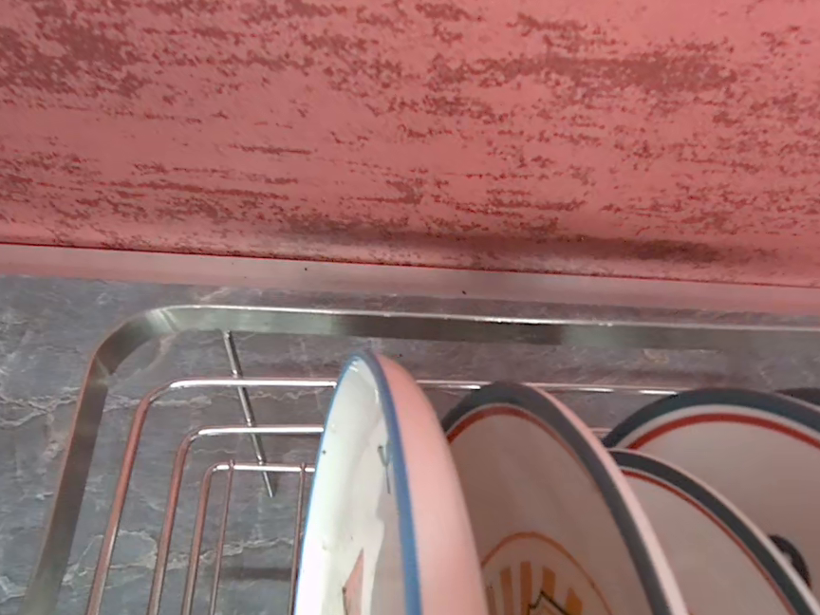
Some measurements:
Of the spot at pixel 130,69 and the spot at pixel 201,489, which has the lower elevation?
spot at pixel 201,489

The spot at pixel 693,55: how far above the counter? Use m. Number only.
0.131

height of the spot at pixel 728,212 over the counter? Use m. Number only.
0.045

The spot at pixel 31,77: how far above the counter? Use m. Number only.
0.096

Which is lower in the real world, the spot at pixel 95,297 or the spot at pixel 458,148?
spot at pixel 95,297

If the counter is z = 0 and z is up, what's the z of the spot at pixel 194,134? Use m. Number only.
0.071

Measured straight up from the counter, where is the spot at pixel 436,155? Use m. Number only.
0.070

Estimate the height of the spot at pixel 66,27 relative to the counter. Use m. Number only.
0.121

